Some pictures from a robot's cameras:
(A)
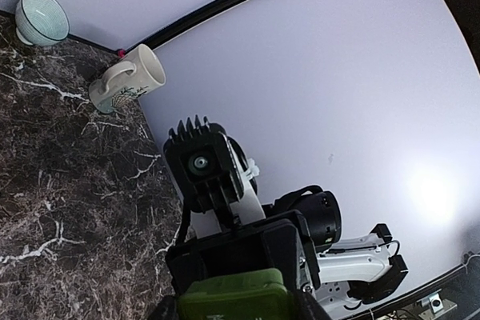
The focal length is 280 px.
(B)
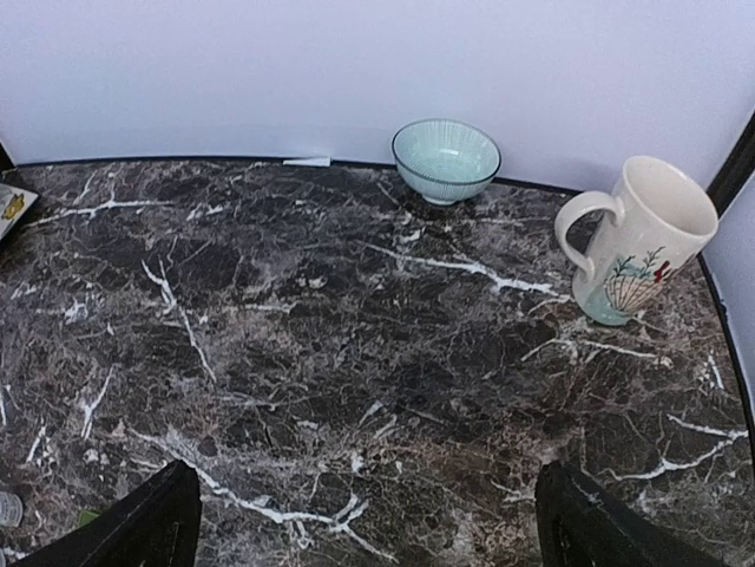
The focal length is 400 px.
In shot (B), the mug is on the right.
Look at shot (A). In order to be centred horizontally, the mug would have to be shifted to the right.
